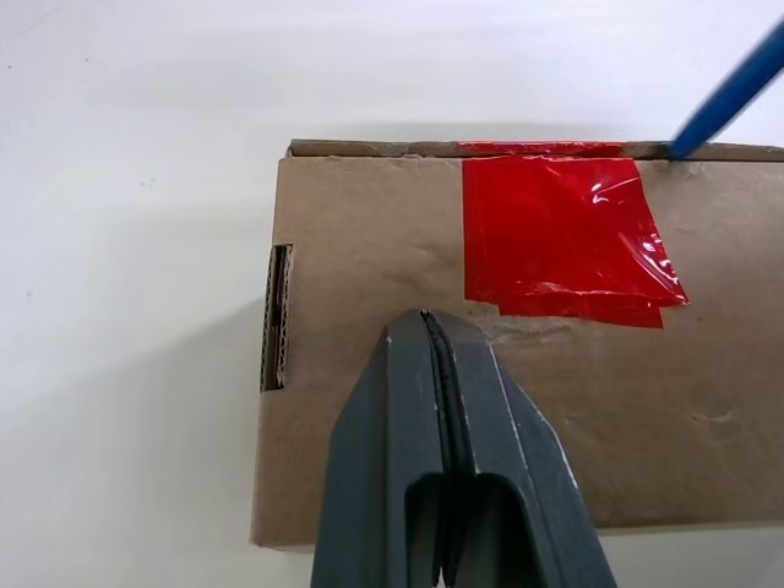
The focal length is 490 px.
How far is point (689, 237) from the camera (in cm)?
11.7
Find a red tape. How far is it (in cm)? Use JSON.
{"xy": [561, 238], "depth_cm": 11.4}
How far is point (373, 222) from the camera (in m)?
0.11
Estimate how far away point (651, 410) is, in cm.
9.5
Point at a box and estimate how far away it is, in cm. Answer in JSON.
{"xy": [665, 415], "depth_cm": 9.5}
